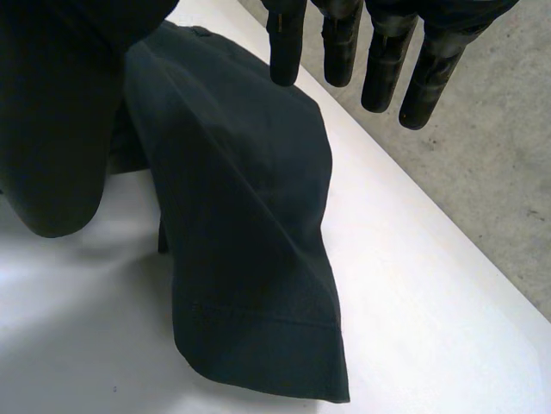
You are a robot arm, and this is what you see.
Which one is closer up, the surface at [305, 28] or the surface at [541, 269]?
Answer:
The surface at [541, 269].
Estimate the distance between the camera and the surface at [249, 392].
Answer:
7.1 in.
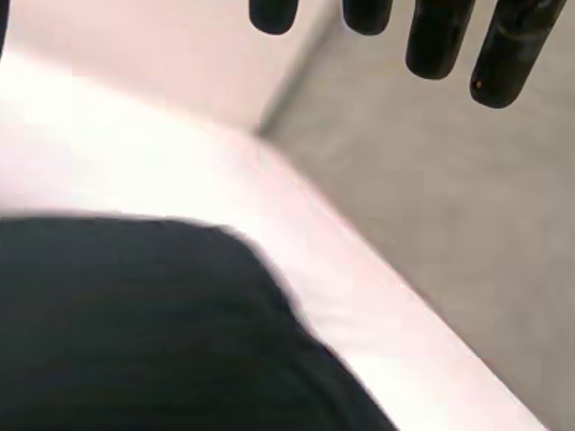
Which one is closer up, the surface at [497, 310] or the surface at [424, 420]?
Answer:
The surface at [424, 420].
Estimate the distance between the camera and the surface at [292, 88].
Answer:
36.1 in.
